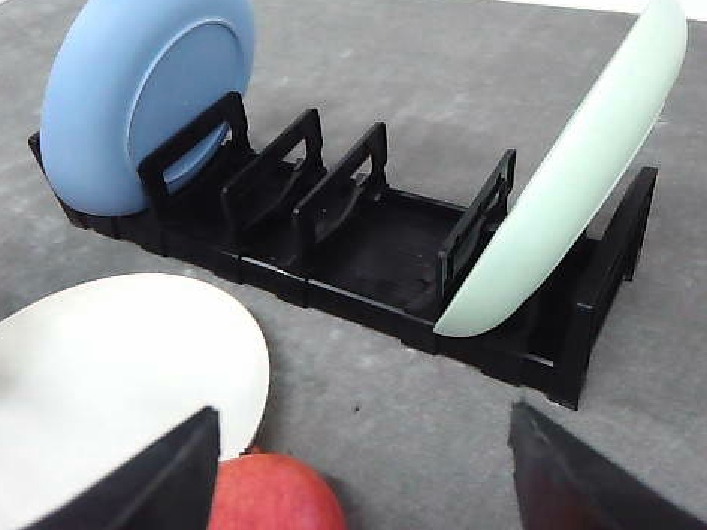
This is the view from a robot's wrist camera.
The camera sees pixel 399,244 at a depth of 45.7 cm.
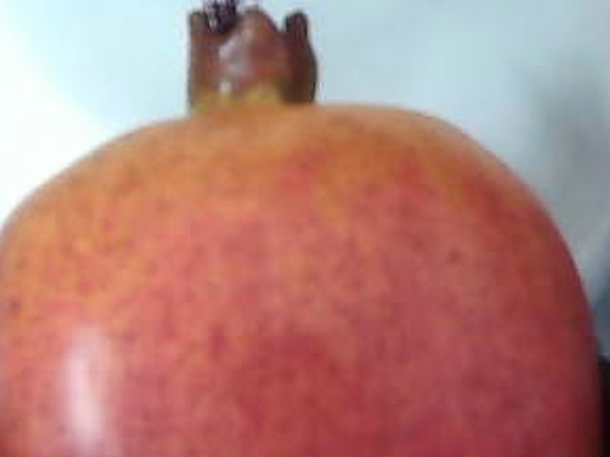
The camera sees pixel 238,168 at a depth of 9.5 cm.
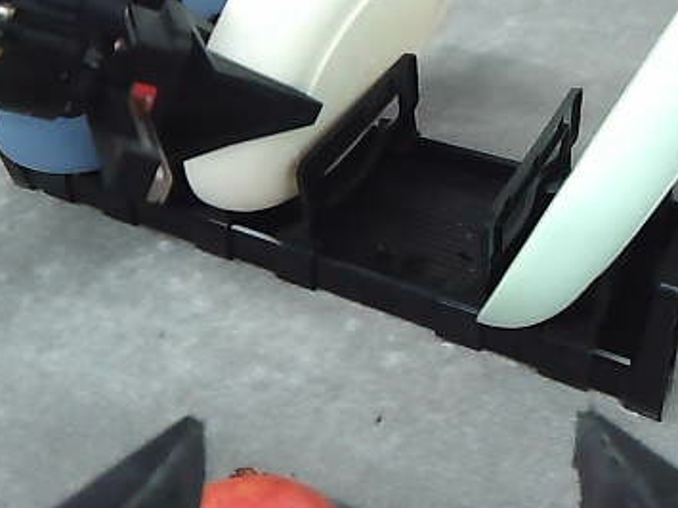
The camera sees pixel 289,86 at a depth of 35.1 cm.
